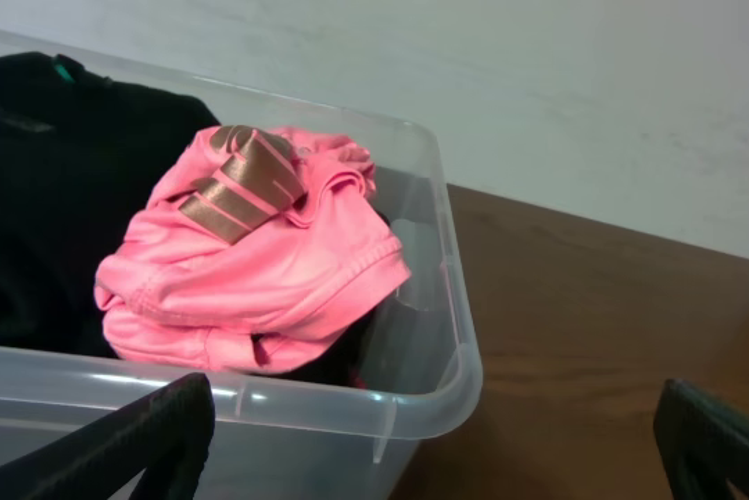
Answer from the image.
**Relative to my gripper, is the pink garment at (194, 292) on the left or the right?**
left

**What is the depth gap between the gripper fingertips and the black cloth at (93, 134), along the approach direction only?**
14.7 centimetres

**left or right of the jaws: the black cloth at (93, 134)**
left

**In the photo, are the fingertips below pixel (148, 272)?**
yes

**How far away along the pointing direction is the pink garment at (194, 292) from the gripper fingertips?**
6.7 centimetres

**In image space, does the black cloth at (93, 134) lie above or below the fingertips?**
above

